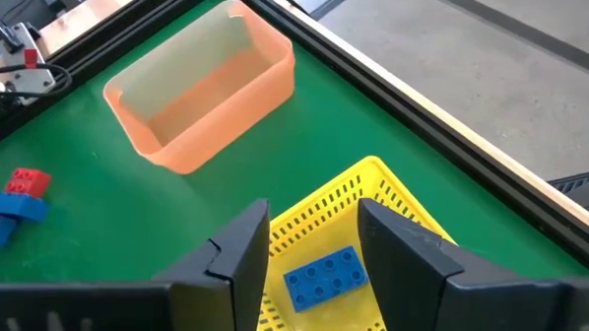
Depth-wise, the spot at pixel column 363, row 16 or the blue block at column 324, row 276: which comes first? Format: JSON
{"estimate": "blue block at column 324, row 276"}
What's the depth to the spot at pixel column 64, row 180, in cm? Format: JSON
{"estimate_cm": 38.9}
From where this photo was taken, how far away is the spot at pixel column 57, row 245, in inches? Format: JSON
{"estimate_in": 13.8}
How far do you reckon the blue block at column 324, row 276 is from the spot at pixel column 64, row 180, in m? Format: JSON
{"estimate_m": 0.340}
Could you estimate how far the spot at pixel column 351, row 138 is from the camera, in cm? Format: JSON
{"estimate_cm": 34.6}
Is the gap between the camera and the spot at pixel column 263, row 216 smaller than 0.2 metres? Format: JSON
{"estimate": true}
